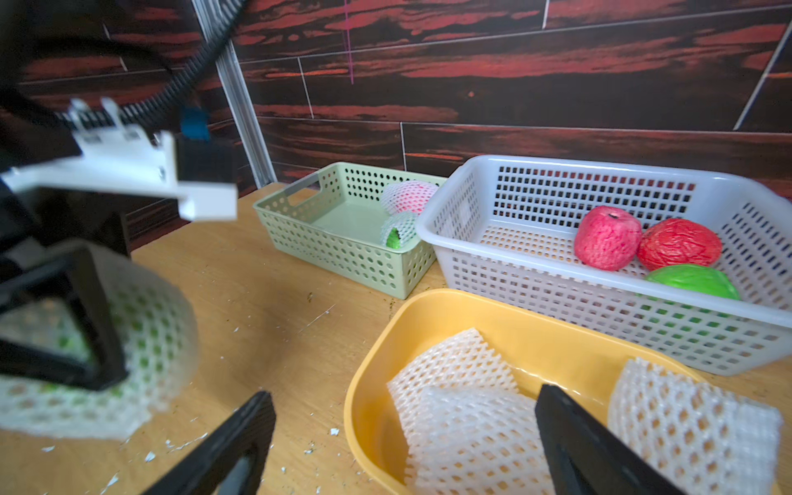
Along the gripper's pointing direction, the yellow tub at pixel (x=368, y=398) lies ahead of the fingertips by 86 millimeters.
Of the white basket at pixel (x=471, y=265) and the green basket at pixel (x=342, y=253), the one closer to the gripper's fingertips is the white basket.
The distance separating the pinkish-red apple at pixel (x=607, y=243) from the fingertips is 360 millimeters.
Compared with the fingertips, the netted pink apple at pixel (x=409, y=197) sits off to the side by 11 millimeters to the right.
Lining my fingers up with the yellow tub at pixel (x=368, y=398) takes a sideways move of 28 millimeters to the left.
The arm's lateral step to align the jaws with the deeper red apple at pixel (x=679, y=244) is 313 millimeters to the right.
Centering the tool tip on the partly netted green apple at pixel (x=396, y=233) calls for a sideways translation of 9 millimeters to the left.
The deeper red apple at pixel (x=679, y=244) is at a depth of 313 millimeters.
